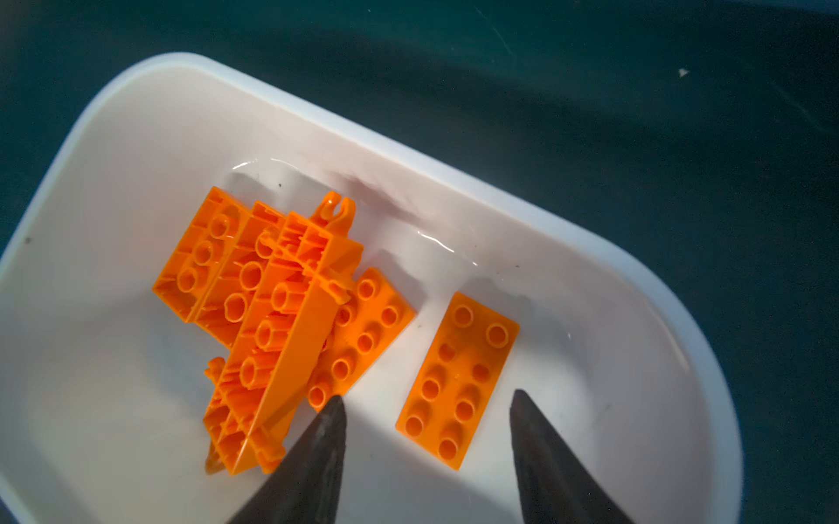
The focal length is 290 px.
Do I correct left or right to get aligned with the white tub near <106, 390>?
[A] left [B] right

[A]

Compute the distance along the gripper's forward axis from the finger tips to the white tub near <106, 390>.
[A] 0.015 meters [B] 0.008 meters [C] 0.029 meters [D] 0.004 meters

[C]

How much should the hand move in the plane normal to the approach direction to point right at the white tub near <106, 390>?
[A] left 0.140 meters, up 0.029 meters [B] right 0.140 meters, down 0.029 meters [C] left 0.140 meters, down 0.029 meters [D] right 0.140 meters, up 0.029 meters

[C]

